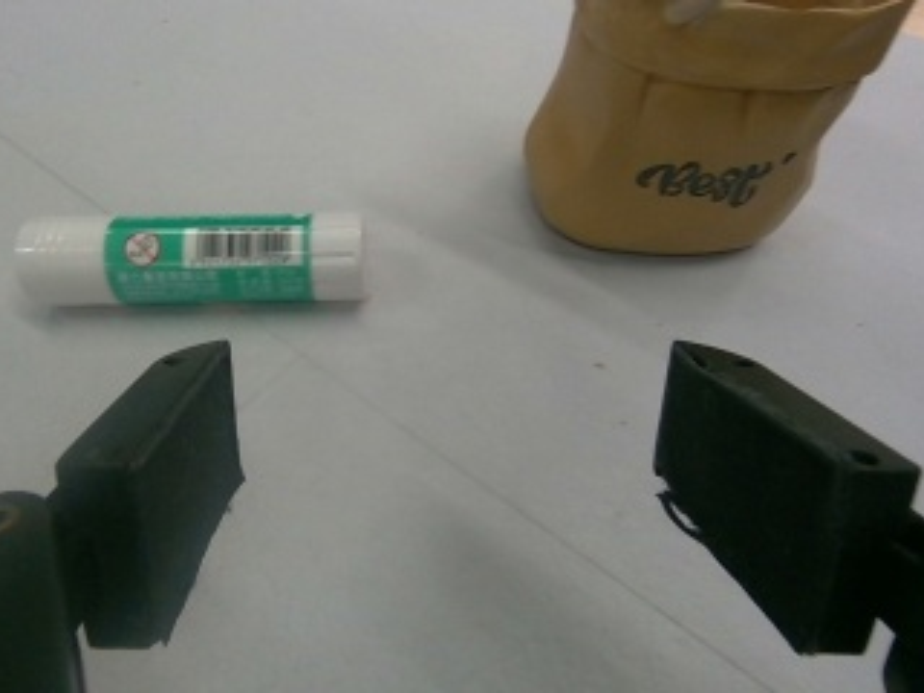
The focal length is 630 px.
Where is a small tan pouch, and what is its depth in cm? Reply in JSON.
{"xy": [700, 93], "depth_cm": 15.3}
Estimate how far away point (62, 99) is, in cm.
26.1
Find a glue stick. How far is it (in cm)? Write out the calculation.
Location: (96, 261)
Edges: (18, 262), (362, 257)
Span in the image = sqrt((362 - 18)**2 + (262 - 257)**2) = 344 px
Actual span ~ 9.5 cm
Depth = focal length * actual span / span in the image = 630 * 9.5 / 344 = 17.4 cm
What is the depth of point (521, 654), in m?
0.131
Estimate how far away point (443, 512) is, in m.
0.150
